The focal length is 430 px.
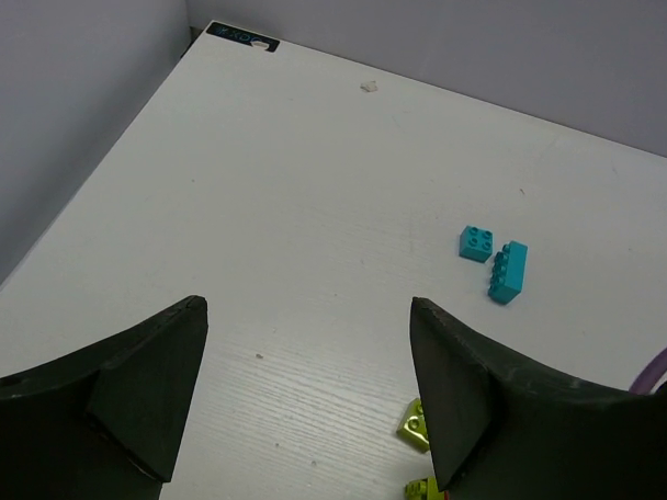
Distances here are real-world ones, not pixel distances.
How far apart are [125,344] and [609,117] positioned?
0.750 metres

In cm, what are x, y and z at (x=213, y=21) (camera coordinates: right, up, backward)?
(-19.0, 36.1, -67.7)

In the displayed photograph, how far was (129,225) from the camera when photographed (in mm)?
454

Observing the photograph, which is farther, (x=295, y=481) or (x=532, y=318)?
(x=532, y=318)

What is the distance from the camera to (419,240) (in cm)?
50.5

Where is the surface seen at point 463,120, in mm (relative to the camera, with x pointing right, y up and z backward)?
(191, 191, -641)

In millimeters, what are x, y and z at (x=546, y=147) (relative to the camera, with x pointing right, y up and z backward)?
(312, 150, -638)

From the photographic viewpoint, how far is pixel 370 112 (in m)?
0.616

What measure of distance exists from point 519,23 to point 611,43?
0.120 m

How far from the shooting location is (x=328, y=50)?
67.4 cm

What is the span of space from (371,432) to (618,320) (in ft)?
1.053

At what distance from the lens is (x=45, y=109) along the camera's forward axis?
451mm

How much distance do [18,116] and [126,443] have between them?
460mm

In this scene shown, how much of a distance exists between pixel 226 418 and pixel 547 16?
0.612 m

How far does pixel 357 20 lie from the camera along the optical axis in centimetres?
62.6

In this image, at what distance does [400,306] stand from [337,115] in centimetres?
29.3

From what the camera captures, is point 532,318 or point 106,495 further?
point 532,318

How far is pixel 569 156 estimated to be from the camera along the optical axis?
63.6 cm

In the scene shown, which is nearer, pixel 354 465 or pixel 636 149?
pixel 354 465

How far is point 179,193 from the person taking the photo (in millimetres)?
487

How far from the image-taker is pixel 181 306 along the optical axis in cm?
13.2

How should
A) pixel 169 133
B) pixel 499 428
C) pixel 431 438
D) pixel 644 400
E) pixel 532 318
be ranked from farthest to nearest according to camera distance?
pixel 169 133 → pixel 532 318 → pixel 431 438 → pixel 499 428 → pixel 644 400

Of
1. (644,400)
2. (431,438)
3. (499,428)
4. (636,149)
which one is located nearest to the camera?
(644,400)
